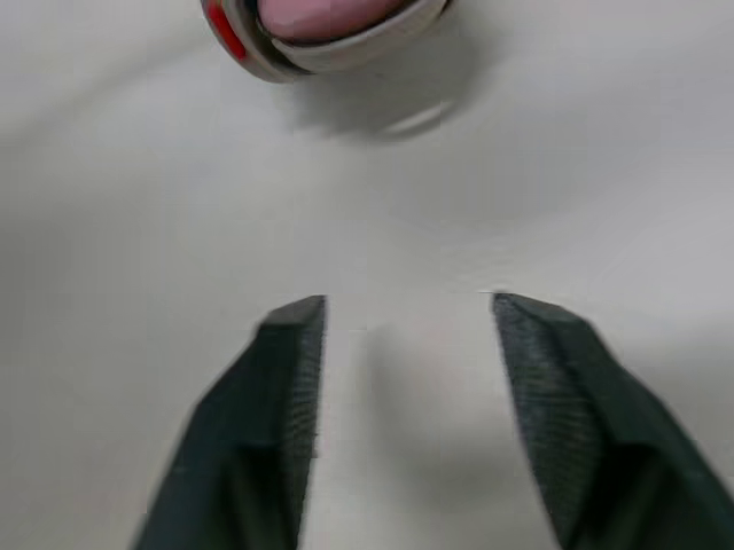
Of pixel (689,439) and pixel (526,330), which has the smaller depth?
Pixel (689,439)

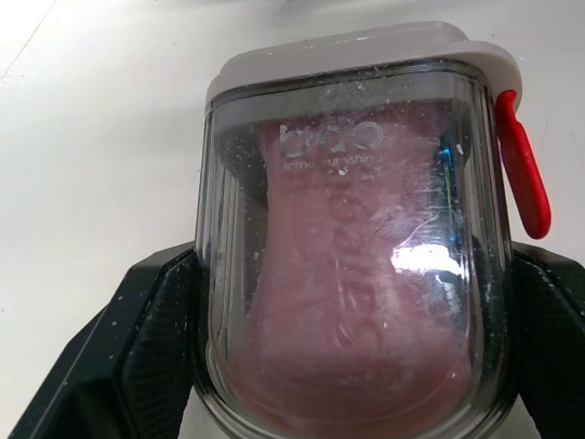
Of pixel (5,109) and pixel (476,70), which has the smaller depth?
Pixel (476,70)

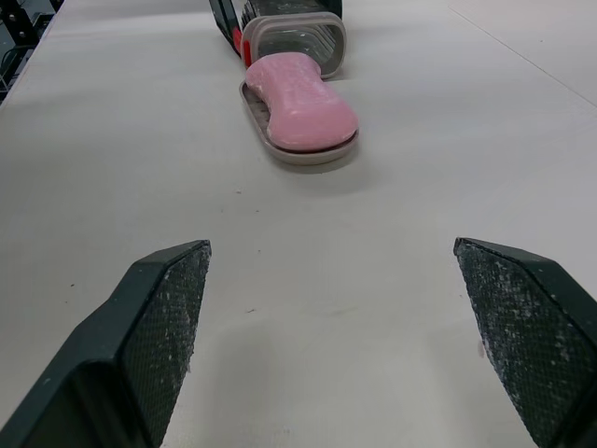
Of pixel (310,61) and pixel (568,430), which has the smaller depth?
Pixel (568,430)

